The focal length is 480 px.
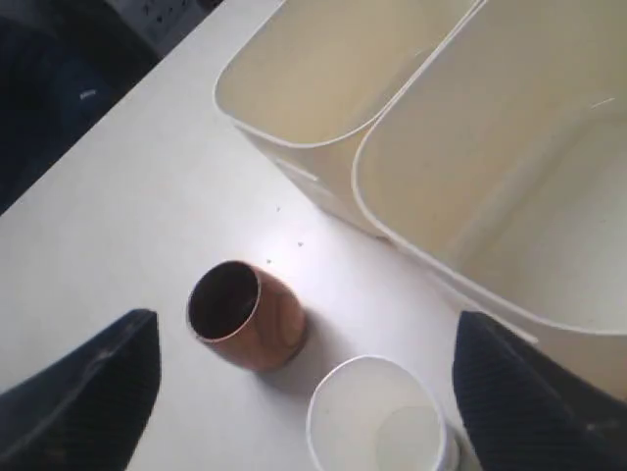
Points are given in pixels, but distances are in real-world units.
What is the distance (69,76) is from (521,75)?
0.858m

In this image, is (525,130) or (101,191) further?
(101,191)

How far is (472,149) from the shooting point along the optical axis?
13.63 inches

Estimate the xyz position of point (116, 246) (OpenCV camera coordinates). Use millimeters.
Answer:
(-242, 40, 601)

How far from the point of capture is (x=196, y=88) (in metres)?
0.732

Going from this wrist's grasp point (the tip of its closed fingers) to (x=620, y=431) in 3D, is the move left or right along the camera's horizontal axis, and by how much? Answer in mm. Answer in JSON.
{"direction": "right", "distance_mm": 45}

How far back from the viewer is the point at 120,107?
32.35 inches

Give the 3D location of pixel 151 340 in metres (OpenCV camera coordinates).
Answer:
(-0.037, 0.029, 0.112)

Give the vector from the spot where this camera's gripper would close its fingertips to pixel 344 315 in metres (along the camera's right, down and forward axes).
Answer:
(0.027, 0.050, 0.274)

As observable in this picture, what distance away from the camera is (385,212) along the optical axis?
0.975 ft

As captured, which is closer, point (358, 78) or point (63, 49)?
point (358, 78)

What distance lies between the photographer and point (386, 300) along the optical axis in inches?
15.09

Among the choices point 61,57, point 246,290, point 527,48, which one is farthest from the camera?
point 61,57

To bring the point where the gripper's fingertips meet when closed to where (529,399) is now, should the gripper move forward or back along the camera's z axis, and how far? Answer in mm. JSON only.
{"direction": "back", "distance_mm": 34}

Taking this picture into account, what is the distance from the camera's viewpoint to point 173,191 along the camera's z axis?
1.996 feet

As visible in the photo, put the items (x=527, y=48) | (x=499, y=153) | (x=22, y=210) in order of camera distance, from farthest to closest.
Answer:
(x=22, y=210) > (x=499, y=153) > (x=527, y=48)

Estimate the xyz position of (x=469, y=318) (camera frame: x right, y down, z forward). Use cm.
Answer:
(3.6, 2.4, 11.2)

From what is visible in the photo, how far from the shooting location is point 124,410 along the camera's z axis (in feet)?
0.327

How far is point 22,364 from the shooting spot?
0.558 m

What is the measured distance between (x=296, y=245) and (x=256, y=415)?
15.3 cm

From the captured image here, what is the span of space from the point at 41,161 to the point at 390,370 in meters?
0.852

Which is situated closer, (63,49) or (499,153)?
(499,153)

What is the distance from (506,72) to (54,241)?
0.614 metres

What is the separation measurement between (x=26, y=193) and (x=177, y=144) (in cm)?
32.2

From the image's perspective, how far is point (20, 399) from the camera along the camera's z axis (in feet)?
0.252

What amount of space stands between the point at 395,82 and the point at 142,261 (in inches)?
13.62

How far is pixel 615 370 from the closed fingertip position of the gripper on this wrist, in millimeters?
177
